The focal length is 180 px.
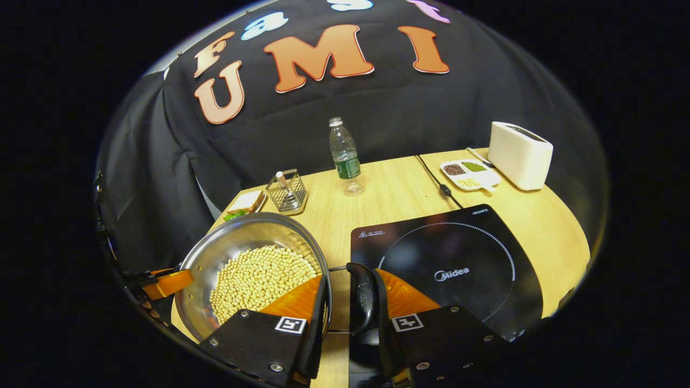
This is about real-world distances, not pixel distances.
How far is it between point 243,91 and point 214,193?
0.620 m

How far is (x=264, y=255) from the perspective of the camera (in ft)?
0.829

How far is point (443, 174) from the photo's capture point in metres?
0.466

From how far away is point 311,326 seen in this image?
2.62 inches

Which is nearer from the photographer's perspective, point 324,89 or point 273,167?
point 324,89

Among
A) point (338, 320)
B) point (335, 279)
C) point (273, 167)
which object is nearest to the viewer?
point (338, 320)

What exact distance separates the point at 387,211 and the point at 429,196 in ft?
0.407

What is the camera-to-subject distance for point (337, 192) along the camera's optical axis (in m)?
0.537

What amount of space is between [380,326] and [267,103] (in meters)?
0.744

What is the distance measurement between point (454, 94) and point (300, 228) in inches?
30.47

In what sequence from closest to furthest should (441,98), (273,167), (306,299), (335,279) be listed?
(306,299), (335,279), (441,98), (273,167)

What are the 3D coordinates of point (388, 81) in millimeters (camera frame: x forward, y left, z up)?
(480, -158, 487)

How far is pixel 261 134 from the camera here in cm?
60.4

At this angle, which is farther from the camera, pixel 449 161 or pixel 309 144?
pixel 309 144

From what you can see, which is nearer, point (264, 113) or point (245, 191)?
point (264, 113)

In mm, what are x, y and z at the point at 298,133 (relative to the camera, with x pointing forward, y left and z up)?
(620, 187, 287)

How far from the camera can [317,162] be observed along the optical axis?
703 mm

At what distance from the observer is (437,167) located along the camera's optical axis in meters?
0.508

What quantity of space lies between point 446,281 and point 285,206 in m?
0.429

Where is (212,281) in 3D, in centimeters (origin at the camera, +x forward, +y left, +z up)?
(21.3, 25.2, -17.8)

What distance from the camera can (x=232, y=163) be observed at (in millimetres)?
692

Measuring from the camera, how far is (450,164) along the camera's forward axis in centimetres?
47.8

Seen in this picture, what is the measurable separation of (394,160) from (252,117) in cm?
60.8
